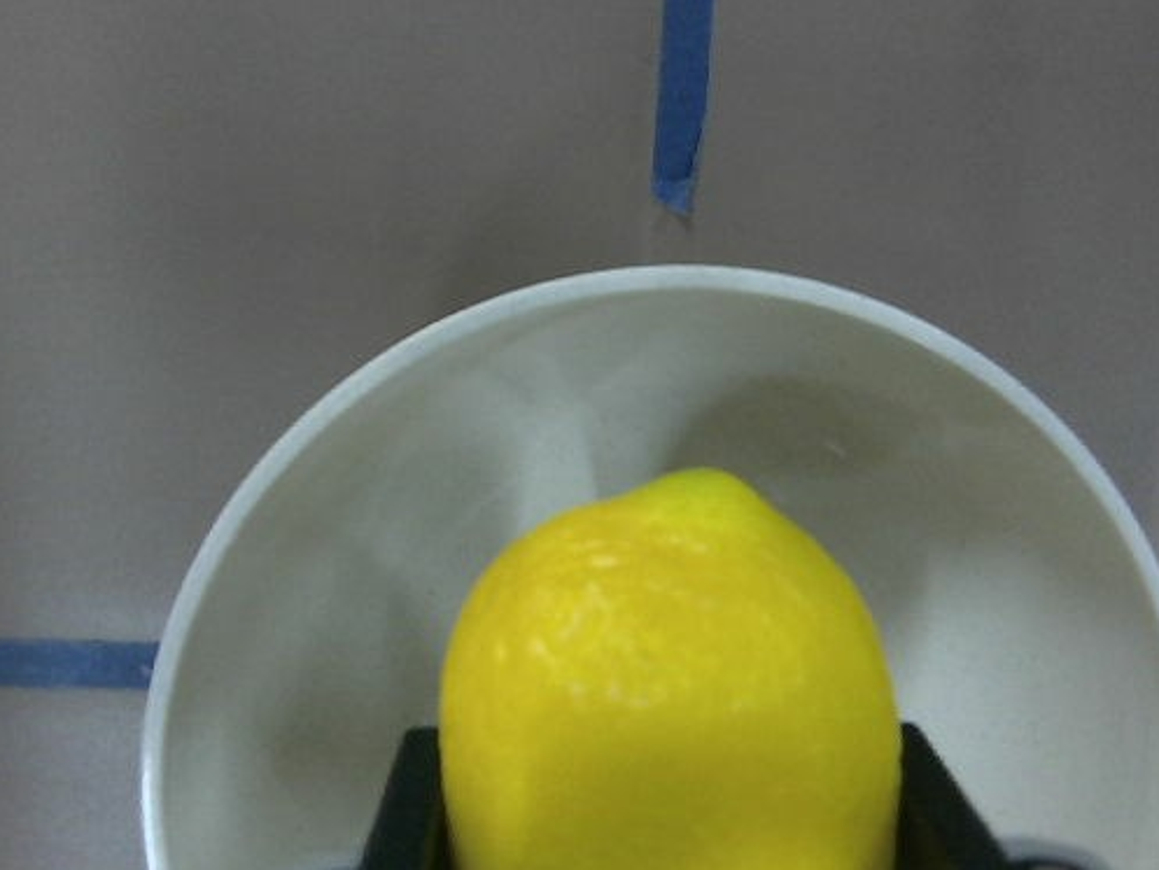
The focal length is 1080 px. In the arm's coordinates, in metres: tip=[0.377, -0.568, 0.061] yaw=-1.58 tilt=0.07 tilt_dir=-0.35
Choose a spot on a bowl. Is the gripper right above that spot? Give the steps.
Bowl: pixel (1001, 563)
Spot straight below the gripper: (660, 787)
Error right in the picture ≈ 0.061 m
Error up in the picture ≈ 0.028 m
Picture right, in the arm's axes = (cos(yaw), sin(yaw)) = (cos(-1.58), sin(-1.58)) = (-0.009, -1.000)
Picture up, in the arm's axes = (-sin(yaw), cos(yaw)) = (1.000, -0.009)
Move = error right × picture right + error up × picture up = 0.061 × (-0.009, -1.000) + 0.028 × (1.000, -0.009) = (0.027, -0.061) m
New position = tip + move = (0.377, -0.568) + (0.027, -0.061) = (0.404, -0.629) m
Distance to move = √(0.027² + (-0.061)²) = 0.067 m
Lined up (within 0.02 m)? 0.067 ≥ 0.02, so no
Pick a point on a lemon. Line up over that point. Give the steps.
Lemon: pixel (670, 726)
Spot straight below the gripper: (660, 787)
Error right in the picture ≈ 0.000 m
Error up in the picture ≈ 0.015 m
Picture right, in the arm's axes = (cos(yaw), sin(yaw)) = (cos(-1.58), sin(-1.58)) = (-0.009, -1.000)
Picture up, in the arm's axes = (-sin(yaw), cos(yaw)) = (1.000, -0.009)
Move = error right × picture right + error up × picture up = 0.000 × (-0.009, -1.000) + 0.015 × (1.000, -0.009) = (0.015, 0.000) m
New position = tip + move = (0.377, -0.568) + (0.015, 0.000) = (0.392, -0.568) m
Distance to move = √(0.015² + 0.000²) = 0.015 m
Already lined up (within 0.02 m)? 0.015 < 0.02, so yes
